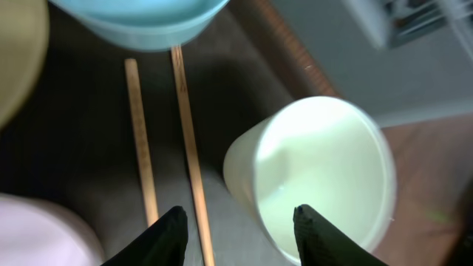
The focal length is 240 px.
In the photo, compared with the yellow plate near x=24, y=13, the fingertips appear lower.
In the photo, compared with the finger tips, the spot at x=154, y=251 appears lower.
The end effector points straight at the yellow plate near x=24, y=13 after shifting 12.4 cm to the left and 7.4 cm up.
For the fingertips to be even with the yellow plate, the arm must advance 8.4 cm.
